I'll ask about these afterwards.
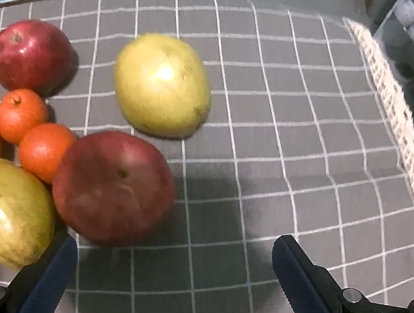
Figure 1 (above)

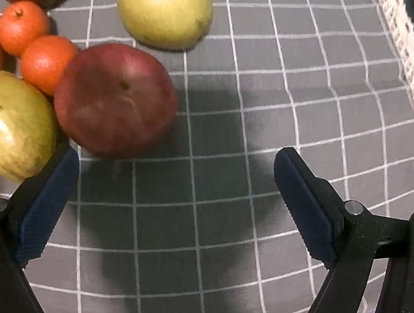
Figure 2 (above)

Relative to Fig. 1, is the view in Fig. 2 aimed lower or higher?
Lower.

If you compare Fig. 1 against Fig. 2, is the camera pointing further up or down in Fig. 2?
Down.

